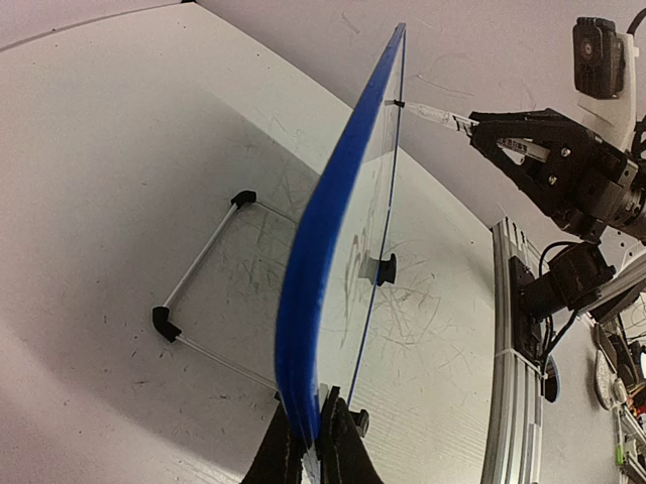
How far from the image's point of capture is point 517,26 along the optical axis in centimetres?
39.3

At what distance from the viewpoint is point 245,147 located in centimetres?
35.5

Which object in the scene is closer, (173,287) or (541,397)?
(173,287)

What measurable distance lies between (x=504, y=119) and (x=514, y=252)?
1.418ft

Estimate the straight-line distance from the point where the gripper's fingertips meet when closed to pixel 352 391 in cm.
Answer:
18.4

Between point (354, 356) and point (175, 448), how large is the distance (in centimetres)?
16.3

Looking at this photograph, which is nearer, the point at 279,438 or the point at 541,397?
the point at 279,438

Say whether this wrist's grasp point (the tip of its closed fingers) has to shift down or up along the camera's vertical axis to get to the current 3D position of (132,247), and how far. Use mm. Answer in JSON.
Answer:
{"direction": "up", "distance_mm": 43}

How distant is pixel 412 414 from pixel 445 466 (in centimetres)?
6.6

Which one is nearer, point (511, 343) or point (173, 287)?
point (173, 287)

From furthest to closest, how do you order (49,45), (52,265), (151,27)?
(151,27)
(49,45)
(52,265)

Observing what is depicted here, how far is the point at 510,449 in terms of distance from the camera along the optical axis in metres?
0.290

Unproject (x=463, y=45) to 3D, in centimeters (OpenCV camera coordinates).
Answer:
(23.2, -29.6, 44.4)

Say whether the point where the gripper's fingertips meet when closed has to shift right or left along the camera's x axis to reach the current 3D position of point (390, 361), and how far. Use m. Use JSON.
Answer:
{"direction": "right", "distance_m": 0.069}

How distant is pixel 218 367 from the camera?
0.217m

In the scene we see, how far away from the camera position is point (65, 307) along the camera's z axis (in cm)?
18.0

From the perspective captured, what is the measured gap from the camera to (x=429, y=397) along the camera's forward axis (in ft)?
0.966

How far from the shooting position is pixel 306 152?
1.329ft

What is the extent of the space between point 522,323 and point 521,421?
0.150 m

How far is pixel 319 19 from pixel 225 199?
0.392 meters

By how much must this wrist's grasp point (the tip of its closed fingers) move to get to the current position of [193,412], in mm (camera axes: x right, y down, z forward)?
(-78, 61, 97)

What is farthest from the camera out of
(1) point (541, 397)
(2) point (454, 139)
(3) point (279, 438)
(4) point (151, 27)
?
(2) point (454, 139)

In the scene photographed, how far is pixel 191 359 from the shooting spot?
0.210 m

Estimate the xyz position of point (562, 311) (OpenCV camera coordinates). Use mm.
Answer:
(408, 124, 455)

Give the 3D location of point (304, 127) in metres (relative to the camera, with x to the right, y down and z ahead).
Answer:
(-0.013, -0.142, 0.435)

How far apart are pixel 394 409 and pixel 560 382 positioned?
0.378 m

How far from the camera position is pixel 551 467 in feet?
1.025
